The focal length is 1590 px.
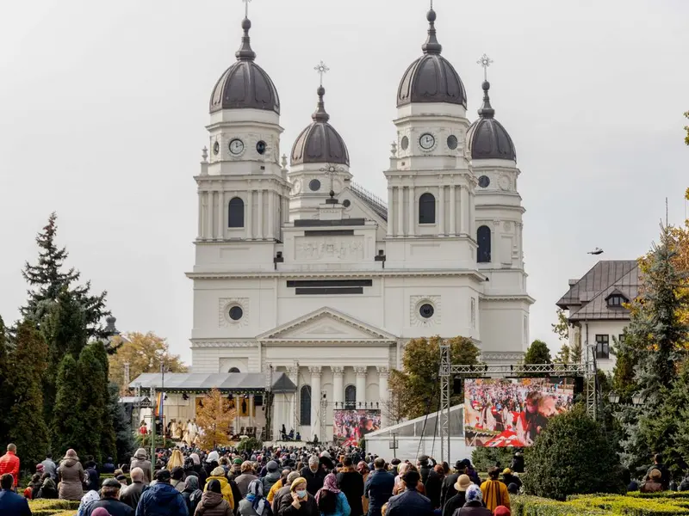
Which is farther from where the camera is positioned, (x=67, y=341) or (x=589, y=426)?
(x=67, y=341)

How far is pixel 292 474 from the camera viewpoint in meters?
22.4

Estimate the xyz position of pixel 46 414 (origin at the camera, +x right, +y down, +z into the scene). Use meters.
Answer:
(-9.28, 4.86, 49.56)

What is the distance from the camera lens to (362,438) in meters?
72.2

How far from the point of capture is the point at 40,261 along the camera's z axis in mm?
76188

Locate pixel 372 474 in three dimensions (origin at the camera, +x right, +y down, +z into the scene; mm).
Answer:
(428, 3314, 24375)

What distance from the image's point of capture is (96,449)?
157ft

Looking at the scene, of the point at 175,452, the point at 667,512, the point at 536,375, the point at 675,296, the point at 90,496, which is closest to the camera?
the point at 90,496

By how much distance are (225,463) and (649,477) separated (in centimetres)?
846

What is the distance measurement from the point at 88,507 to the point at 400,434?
1802 inches

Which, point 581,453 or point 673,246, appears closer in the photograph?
point 581,453

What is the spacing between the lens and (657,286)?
42.3 meters

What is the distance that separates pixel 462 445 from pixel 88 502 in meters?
40.9

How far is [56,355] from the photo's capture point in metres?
53.7

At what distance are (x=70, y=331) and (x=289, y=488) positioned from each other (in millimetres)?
33057

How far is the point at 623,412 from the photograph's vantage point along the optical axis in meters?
41.6

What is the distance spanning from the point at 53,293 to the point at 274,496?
169 feet

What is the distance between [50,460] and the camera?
32625mm

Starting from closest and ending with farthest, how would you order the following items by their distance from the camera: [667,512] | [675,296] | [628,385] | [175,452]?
[667,512] → [175,452] → [675,296] → [628,385]

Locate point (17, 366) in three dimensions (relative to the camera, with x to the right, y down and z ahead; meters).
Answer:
(-8.98, 2.99, 43.75)

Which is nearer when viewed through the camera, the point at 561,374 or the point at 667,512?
the point at 667,512

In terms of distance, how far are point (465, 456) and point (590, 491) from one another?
27433 mm

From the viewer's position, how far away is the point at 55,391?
50625 millimetres
